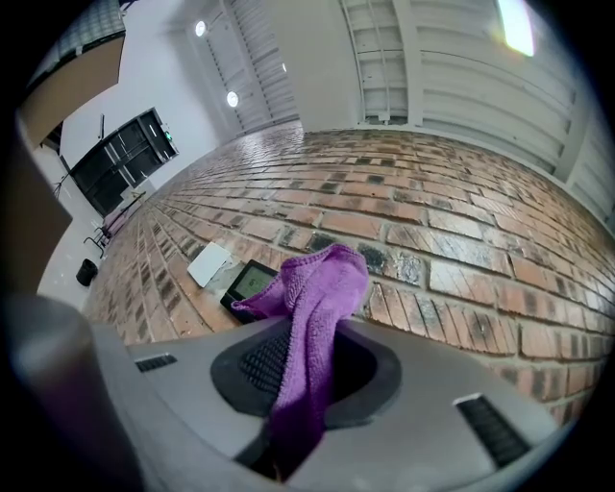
**nearer the camera? the surface at (250, 288) or the surface at (332, 294)
Reply in plain English.**
Of the surface at (332, 294) and the surface at (250, 288), the one nearer the lens is the surface at (332, 294).

**Tell me if the surface at (192, 308) is farther away than the surface at (219, 164).**
no

**If I'm looking through this camera, how far away is the surface at (341, 306), in mm? Roughly is fine. Reply in plain English.**
From the lens, the surface at (341, 306) is about 96 mm away.

**What is the distance between the camera and the surface at (417, 195), in mm? Roughly is fine. Reply in plain English.**
The camera's distance to the surface at (417, 195) comes out to 262 mm.

**the depth at the surface at (318, 348), in mm? Roughly is fine. Reply in plain English.**
The camera's distance to the surface at (318, 348) comes out to 77 mm.

